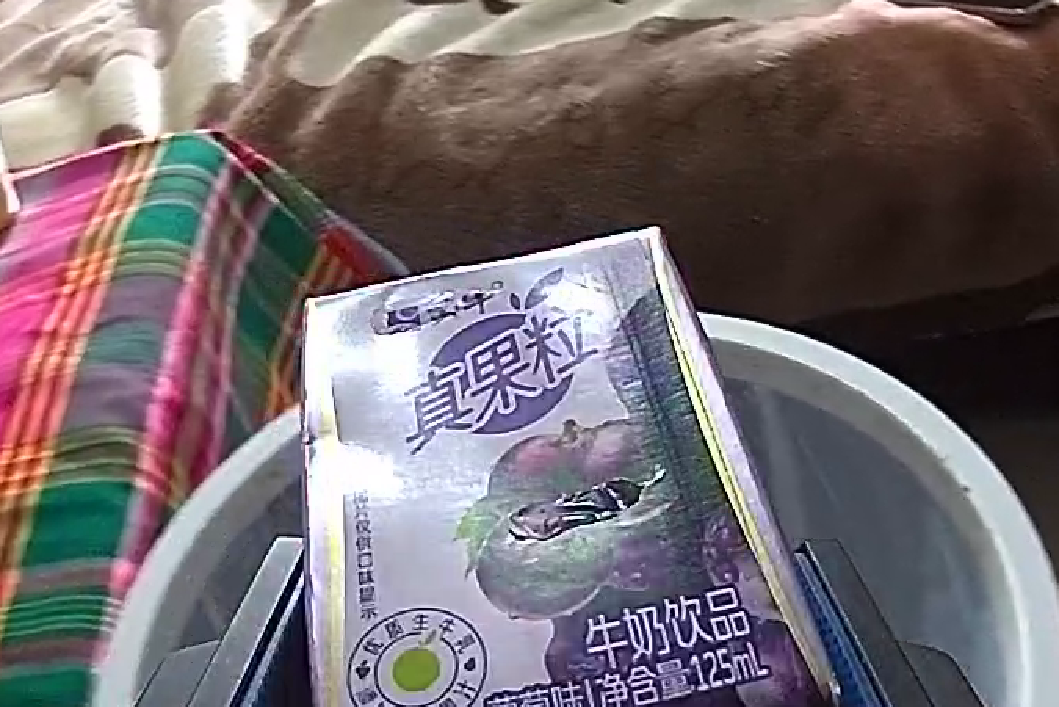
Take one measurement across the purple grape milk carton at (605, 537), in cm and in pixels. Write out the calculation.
True size ≈ 4.8 cm
Opposite edges: (310, 597), (766, 505)
Size in the image = √((766 − 310)² + (597 − 505)²) = 465 px
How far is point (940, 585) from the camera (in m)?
0.238
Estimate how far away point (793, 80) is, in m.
0.562
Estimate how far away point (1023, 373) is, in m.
0.922
